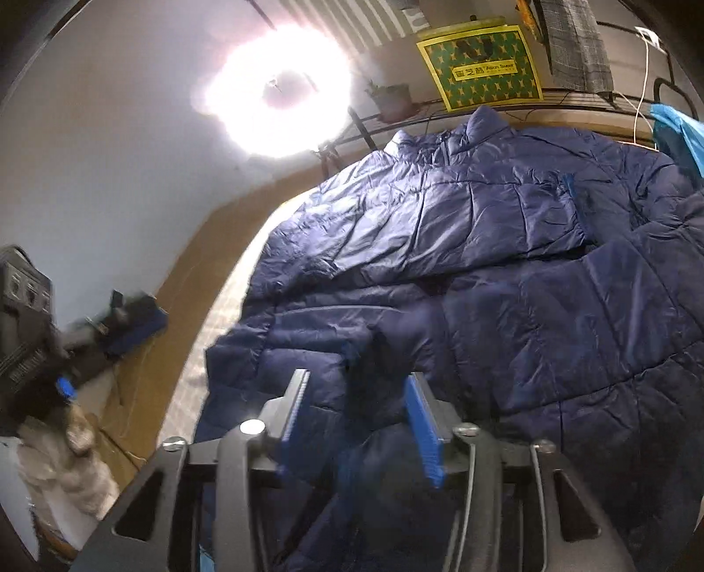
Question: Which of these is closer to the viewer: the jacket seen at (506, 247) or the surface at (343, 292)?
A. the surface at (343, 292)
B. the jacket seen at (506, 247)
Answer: B.

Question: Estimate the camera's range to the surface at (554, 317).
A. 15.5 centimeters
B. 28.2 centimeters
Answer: A.

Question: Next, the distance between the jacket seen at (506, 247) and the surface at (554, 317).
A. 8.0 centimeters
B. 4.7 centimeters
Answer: A.

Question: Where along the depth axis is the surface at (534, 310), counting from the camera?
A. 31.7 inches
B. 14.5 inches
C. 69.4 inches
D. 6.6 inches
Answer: D.

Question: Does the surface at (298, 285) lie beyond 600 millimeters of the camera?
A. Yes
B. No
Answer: B.

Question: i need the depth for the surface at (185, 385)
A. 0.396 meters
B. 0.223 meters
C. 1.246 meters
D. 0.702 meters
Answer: A.

